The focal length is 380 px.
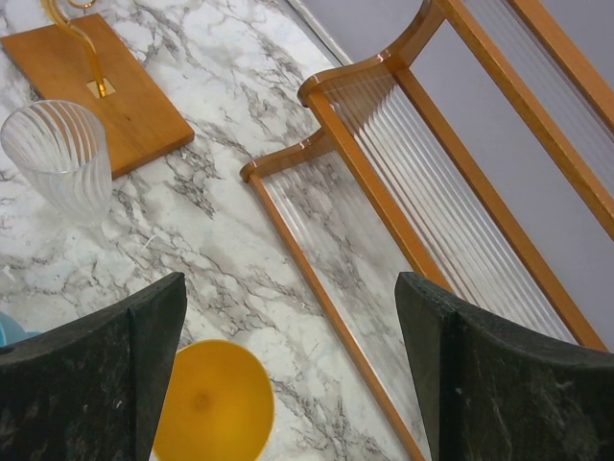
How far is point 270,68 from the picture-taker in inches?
22.77

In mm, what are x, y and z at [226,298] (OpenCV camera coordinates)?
(-93, 75, 430)

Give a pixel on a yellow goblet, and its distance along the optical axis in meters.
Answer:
(213,403), 0.329 meters

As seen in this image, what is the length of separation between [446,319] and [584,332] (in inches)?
14.47

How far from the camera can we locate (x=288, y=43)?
61.0 cm

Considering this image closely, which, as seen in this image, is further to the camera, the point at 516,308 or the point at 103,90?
the point at 516,308

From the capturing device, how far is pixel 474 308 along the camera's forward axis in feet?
0.337

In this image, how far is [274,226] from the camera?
47.4 centimetres

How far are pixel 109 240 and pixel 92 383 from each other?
37.2cm

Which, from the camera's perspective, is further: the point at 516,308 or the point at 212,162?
the point at 516,308

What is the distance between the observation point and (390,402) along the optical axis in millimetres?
419

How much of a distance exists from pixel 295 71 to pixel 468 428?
590 millimetres

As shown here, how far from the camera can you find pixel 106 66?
46.6 centimetres

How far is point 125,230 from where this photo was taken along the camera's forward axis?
0.421 meters

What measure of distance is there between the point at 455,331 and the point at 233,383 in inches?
10.01

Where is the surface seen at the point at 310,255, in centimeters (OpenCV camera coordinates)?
(0.2, 3.0, 48.2)

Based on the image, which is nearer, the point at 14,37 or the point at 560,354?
the point at 560,354

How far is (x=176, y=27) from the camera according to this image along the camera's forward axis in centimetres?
54.9
